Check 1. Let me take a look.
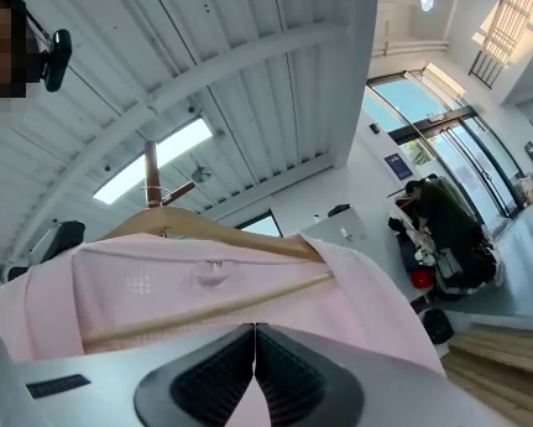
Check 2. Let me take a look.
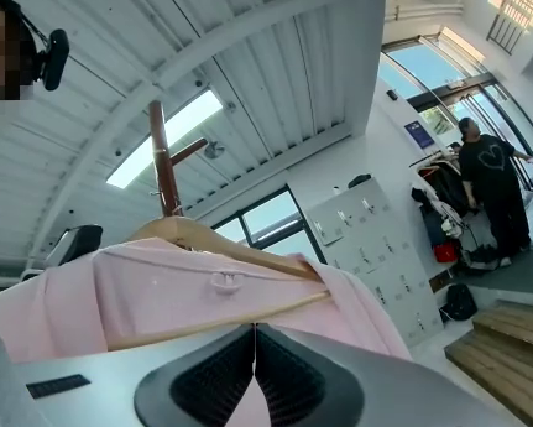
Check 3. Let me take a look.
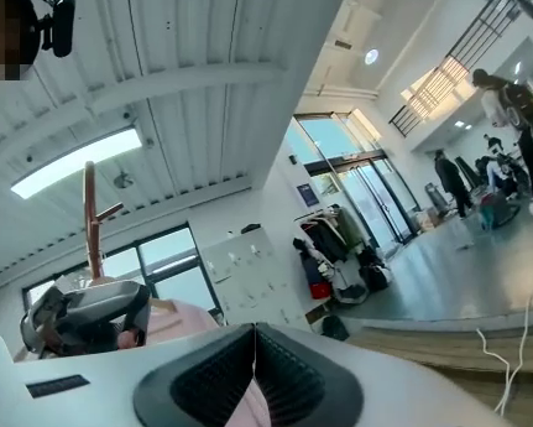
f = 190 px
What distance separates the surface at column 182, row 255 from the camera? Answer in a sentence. The depth is 9.0ft.
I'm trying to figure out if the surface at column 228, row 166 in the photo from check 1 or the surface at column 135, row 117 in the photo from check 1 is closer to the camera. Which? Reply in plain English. Looks like the surface at column 135, row 117 in the photo from check 1.
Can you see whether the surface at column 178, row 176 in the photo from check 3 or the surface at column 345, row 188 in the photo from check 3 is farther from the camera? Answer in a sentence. It's the surface at column 345, row 188 in the photo from check 3.
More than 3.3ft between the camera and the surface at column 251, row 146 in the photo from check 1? Yes.
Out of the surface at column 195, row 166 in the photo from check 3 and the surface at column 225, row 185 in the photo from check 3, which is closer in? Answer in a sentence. The closer one is the surface at column 195, row 166 in the photo from check 3.
